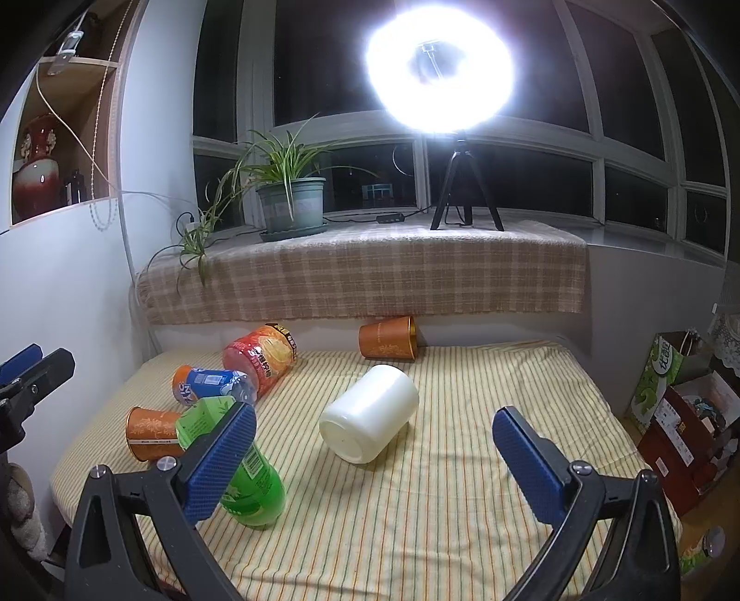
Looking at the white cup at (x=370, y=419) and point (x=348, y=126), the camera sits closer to the white cup at (x=370, y=419).
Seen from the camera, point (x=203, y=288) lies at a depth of 0.486 meters.
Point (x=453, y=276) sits 0.436 meters from the camera.
